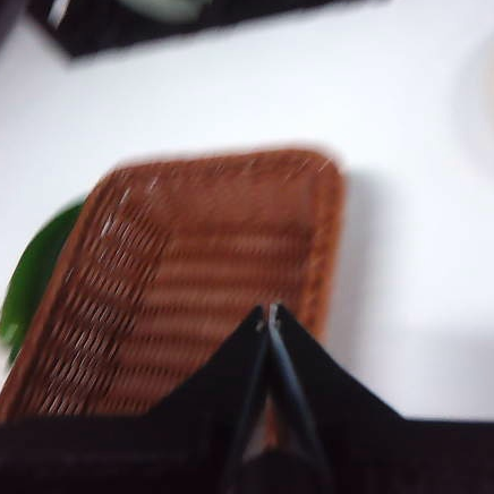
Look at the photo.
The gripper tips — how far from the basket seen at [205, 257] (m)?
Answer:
0.244
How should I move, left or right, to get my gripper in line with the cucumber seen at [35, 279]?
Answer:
left
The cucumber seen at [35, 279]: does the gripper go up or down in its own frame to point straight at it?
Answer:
down
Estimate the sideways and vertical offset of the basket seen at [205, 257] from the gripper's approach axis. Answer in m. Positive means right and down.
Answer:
(-0.046, 0.088)
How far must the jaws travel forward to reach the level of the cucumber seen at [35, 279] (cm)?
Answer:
21.7
